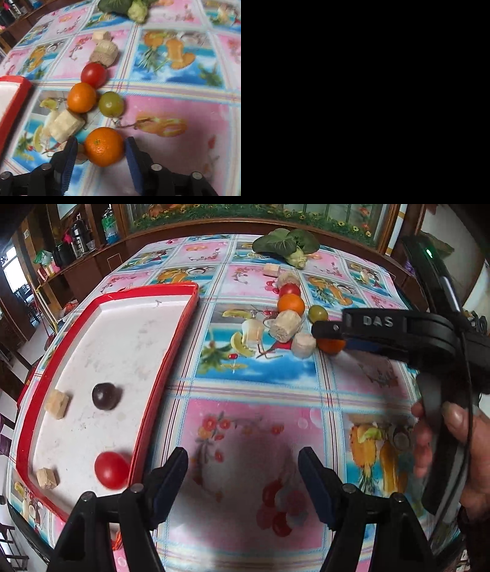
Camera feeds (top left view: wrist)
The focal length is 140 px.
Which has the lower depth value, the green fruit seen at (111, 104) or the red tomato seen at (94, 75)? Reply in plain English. Looks like the green fruit.
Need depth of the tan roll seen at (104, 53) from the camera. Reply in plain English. Looks like 6.8 inches.
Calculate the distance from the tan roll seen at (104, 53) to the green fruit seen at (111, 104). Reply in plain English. I'd say 2.9 inches.
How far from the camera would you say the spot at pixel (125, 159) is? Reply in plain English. Maybe 4.9 inches.
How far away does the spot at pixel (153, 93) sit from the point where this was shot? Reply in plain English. Depth: 6.1 inches.
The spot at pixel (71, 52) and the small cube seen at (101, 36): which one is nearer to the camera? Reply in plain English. Closer: the small cube seen at (101, 36)
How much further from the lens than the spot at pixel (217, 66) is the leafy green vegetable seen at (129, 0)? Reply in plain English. 2.5 inches.
